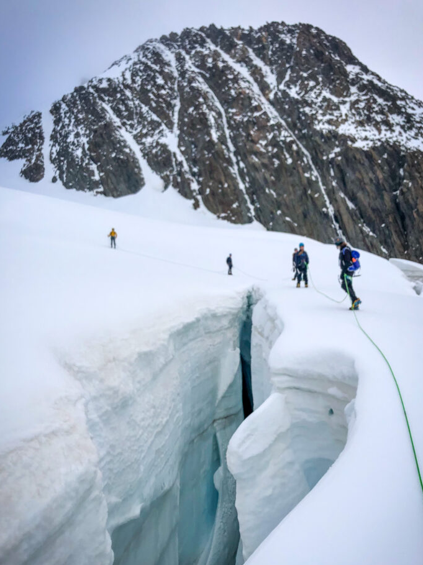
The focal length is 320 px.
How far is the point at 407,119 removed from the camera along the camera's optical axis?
43.5 metres

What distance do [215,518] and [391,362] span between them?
17.3ft

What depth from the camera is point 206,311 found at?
6541 mm

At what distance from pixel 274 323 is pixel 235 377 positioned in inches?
89.4

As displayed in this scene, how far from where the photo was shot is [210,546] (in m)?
5.69

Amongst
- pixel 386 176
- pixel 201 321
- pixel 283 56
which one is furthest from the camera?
pixel 283 56

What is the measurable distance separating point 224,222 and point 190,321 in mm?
35434

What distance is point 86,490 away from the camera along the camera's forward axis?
214cm

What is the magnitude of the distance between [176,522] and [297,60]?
5916 cm

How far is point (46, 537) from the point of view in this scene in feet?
5.96

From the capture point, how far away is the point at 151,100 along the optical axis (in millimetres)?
49635

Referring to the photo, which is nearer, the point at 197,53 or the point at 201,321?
the point at 201,321

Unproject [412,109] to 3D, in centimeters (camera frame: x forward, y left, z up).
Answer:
(4552, -2795, 2388)

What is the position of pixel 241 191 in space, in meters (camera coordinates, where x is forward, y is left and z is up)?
(41.49, -3.82, 11.48)

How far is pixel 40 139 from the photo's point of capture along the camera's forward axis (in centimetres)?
5508

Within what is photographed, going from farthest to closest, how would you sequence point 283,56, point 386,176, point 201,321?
1. point 283,56
2. point 386,176
3. point 201,321

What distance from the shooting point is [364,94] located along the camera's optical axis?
45.8 metres

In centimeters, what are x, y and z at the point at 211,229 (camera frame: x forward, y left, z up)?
(2712, 0, 441)

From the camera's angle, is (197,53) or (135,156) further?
(197,53)

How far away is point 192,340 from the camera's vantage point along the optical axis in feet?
19.7

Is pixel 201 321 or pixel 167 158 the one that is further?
pixel 167 158

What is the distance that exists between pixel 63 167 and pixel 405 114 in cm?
4849

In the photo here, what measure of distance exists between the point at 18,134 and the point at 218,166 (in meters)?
40.6
